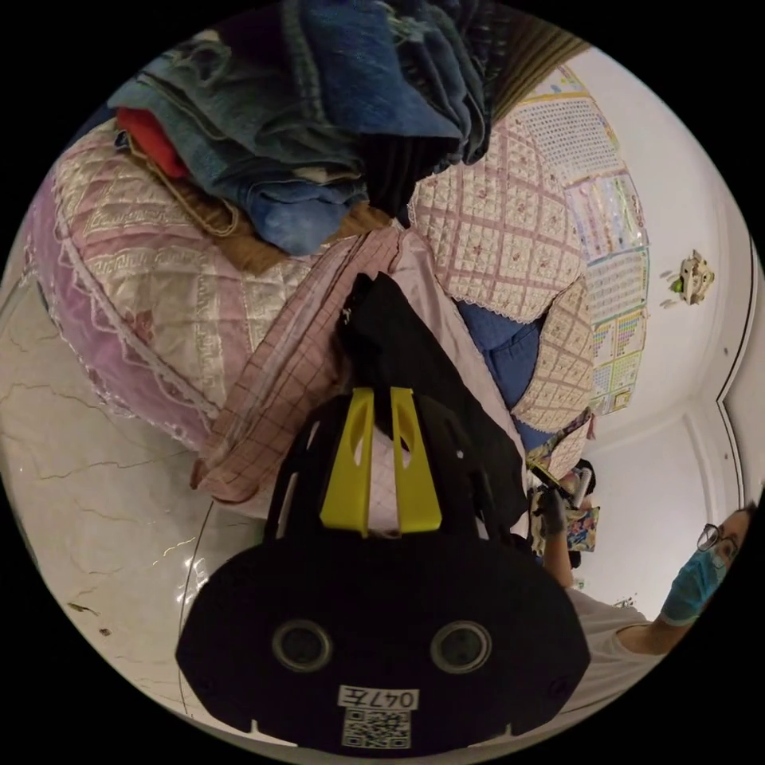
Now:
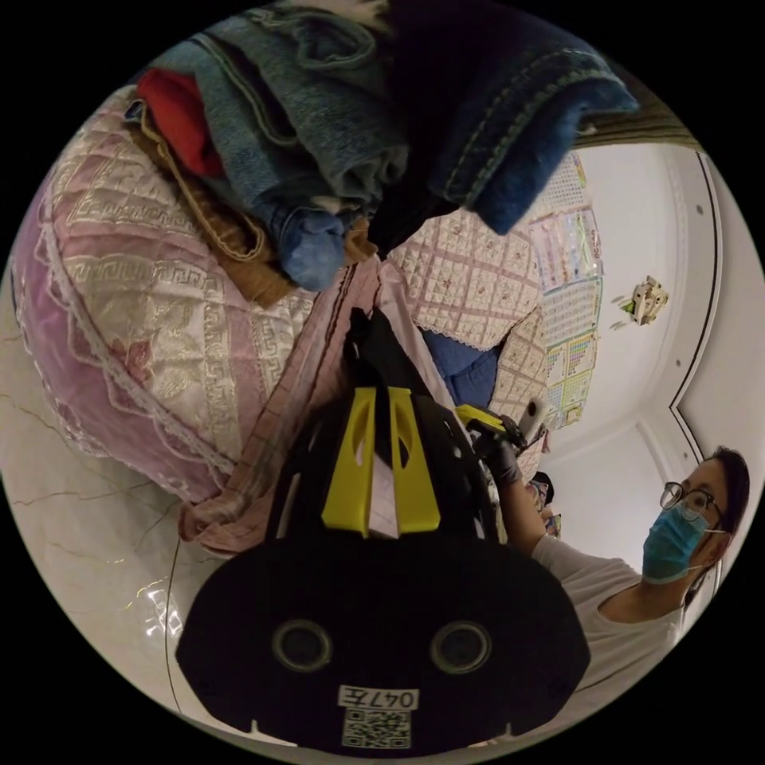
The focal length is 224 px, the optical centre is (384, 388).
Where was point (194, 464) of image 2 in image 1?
[187, 408]
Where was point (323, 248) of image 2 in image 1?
[305, 215]
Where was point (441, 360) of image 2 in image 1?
[477, 333]
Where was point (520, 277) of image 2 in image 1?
[559, 243]
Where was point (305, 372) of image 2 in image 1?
[294, 331]
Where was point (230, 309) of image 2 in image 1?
[221, 279]
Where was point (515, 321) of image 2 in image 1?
[556, 292]
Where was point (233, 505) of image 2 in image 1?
[221, 450]
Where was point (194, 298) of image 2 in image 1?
[189, 273]
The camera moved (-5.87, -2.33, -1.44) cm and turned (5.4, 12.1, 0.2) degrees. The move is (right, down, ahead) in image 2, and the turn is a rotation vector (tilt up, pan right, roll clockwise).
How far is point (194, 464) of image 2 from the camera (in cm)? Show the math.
In image 1: (187, 408)
Lens distortion: too large to triangulate
Depth ≈ 12.1 cm
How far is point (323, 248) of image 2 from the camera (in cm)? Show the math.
In image 1: (305, 215)
Lens distortion: too large to triangulate
Depth ≈ 18.8 cm
